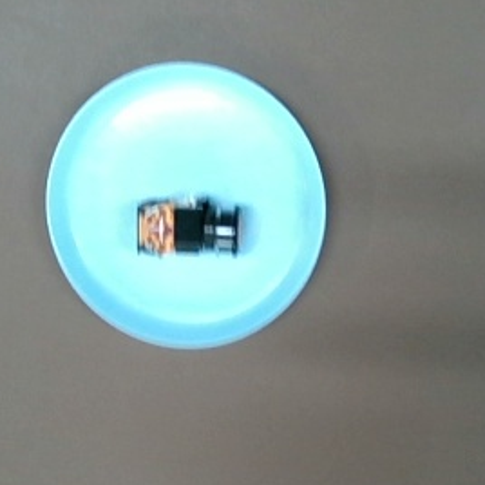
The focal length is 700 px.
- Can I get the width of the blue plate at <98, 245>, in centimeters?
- 19 centimeters
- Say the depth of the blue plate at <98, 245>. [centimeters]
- 48 centimeters
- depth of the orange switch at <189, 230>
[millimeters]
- 454 millimeters
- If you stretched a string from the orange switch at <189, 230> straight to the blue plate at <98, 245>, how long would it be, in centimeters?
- 7 centimeters
